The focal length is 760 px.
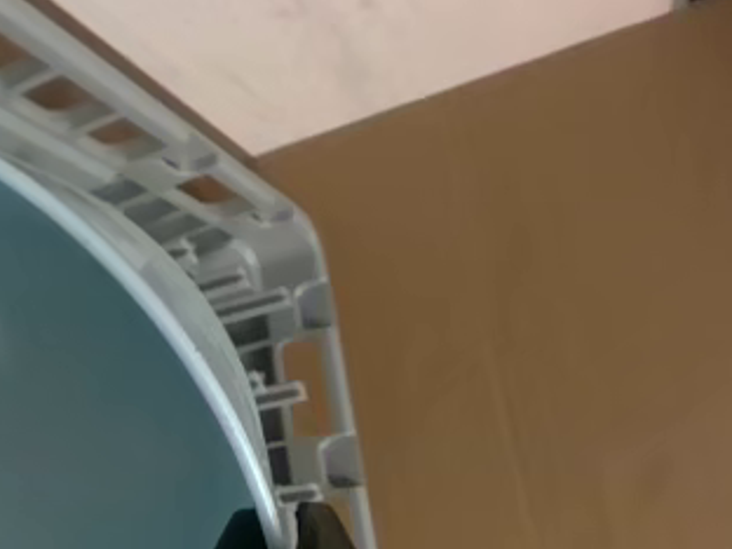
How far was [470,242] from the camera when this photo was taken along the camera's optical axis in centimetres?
62.4

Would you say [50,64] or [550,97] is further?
[550,97]

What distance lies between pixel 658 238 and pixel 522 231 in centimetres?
9.6

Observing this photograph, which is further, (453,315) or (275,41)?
(453,315)

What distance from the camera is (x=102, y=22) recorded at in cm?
45.6

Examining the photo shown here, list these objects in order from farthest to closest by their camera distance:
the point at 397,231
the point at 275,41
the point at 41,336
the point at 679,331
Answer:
the point at 397,231, the point at 679,331, the point at 275,41, the point at 41,336

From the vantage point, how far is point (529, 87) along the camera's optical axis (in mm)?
630

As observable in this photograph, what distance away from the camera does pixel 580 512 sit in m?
0.570

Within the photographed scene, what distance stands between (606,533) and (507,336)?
0.513ft

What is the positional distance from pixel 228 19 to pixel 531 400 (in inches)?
13.82

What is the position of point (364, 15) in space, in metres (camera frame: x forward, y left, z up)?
(0.523, 0.002, 0.175)

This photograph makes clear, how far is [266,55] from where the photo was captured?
0.534m

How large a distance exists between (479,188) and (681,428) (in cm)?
23.0

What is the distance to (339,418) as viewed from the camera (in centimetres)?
45.2

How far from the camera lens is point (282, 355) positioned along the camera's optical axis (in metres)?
0.449

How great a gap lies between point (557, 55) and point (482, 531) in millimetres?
375

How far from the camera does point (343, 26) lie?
528mm

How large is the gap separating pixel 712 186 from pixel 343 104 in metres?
0.281

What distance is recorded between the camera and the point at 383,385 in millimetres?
622

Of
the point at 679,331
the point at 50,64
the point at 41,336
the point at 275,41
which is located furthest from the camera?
the point at 679,331

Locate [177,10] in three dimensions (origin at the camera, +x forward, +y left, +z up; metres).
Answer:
(0.465, 0.118, 0.164)

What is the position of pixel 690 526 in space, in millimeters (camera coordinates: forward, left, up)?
(552, -222, -175)

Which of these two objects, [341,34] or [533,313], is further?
[533,313]
